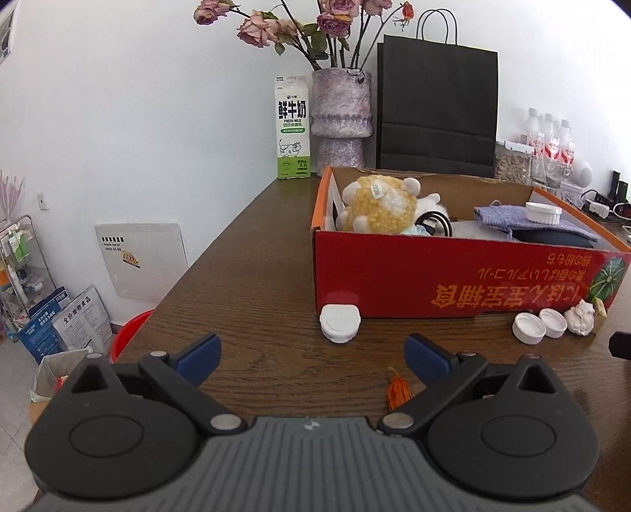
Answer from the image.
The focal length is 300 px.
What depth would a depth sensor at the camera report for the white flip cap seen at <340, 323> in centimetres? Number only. 20.1
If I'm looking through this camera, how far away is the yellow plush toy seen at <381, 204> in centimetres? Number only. 22.0
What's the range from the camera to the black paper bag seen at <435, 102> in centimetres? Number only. 50.5
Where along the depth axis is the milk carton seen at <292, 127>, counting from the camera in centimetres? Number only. 58.5
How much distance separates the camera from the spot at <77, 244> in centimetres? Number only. 96.8
